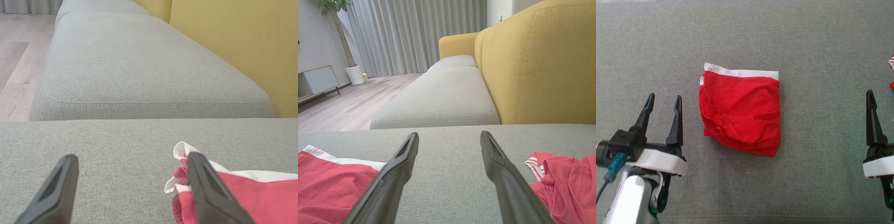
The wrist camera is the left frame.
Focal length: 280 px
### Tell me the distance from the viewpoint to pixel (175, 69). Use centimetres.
Approximately 68.9cm.

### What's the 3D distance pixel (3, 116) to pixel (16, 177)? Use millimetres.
Around 989mm.

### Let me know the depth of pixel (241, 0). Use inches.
35.9in, roughly.

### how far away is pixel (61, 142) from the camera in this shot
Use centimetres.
I'd say 33.7cm.

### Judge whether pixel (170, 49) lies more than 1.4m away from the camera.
No

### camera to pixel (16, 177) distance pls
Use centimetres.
That's 26.6cm.

